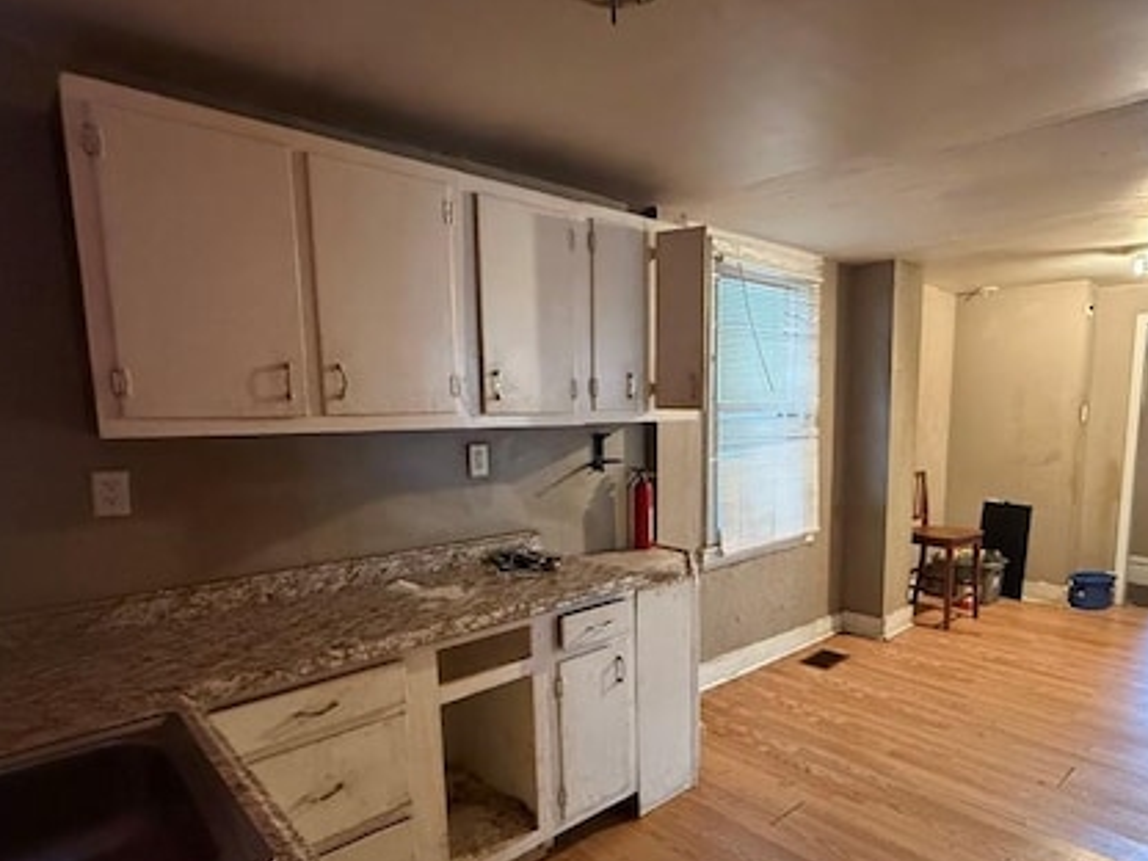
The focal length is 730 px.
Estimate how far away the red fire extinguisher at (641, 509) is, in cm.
310.9
